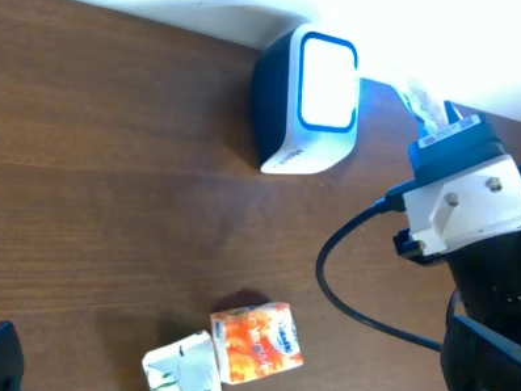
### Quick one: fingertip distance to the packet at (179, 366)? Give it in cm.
22.3

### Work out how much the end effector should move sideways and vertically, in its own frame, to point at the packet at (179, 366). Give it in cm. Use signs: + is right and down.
(-3.8, 16.8)

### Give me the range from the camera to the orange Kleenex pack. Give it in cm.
34.3

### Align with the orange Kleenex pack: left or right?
right

